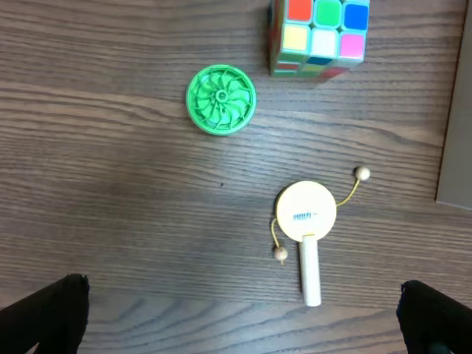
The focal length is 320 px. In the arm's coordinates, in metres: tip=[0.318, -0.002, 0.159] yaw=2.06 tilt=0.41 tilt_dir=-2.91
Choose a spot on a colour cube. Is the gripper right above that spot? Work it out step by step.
Colour cube: pixel (319, 28)
Going straight down, the gripper lands at: (221, 206)
Offset right in the image ≈ 0.060 m
Offset up in the image ≈ 0.123 m
Image right, in the arm's axes = (cos(yaw), sin(yaw)) = (cos(2.06), sin(2.06)) = (-0.470, 0.883)
Image up, in the arm's axes = (-sin(yaw), cos(yaw)) = (-0.883, -0.470)
Move = offset right * image right + offset up * image up = 0.060 * (-0.470, 0.883) + 0.123 * (-0.883, -0.470) = (-0.137, -0.005) m
New position = tip + move = (0.318, -0.002) + (-0.137, -0.005) = (0.181, -0.007) m
Length of the move = sqrt((-0.137)^2 + (-0.005)^2) = 0.137 m
Lined up (within 0.02 m)? 0.137 >= 0.02, so no
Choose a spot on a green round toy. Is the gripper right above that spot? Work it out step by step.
Green round toy: pixel (220, 89)
Going straight down, the gripper lands at: (221, 206)
Offset right in the image ≈ -0.001 m
Offset up in the image ≈ 0.089 m
Image right, in the arm's axes = (cos(yaw), sin(yaw)) = (cos(2.06), sin(2.06)) = (-0.470, 0.883)
Image up, in the arm's axes = (-sin(yaw), cos(yaw)) = (-0.883, -0.470)
Move = offset right * image right + offset up * image up = -0.001 * (-0.470, 0.883) + 0.089 * (-0.883, -0.470) = (-0.078, -0.043) m
New position = tip + move = (0.318, -0.002) + (-0.078, -0.043) = (0.240, -0.045) m
Length of the move = sqrt((-0.078)^2 + (-0.043)^2) = 0.089 m
Lined up (within 0.02 m)? 0.089 >= 0.02, so no
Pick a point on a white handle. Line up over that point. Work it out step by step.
White handle: pixel (310, 273)
Going straight down, the gripper lands at: (221, 206)
Offset right in the image ≈ 0.072 m
Offset up in the image ≈ -0.054 m
Image right, in the arm's axes = (cos(yaw), sin(yaw)) = (cos(2.06), sin(2.06)) = (-0.470, 0.883)
Image up, in the arm's axes = (-sin(yaw), cos(yaw)) = (-0.883, -0.470)
Move = offset right * image right + offset up * image up = 0.072 * (-0.470, 0.883) + (-0.054) * (-0.883, -0.470) = (0.014, 0.089) m
New position = tip + move = (0.318, -0.002) + (0.014, 0.089) = (0.332, 0.087) m
Length of the move = sqrt(0.014^2 + 0.089^2) = 0.090 m
Already lined up (within 0.02 m)? 0.090 >= 0.02, so no
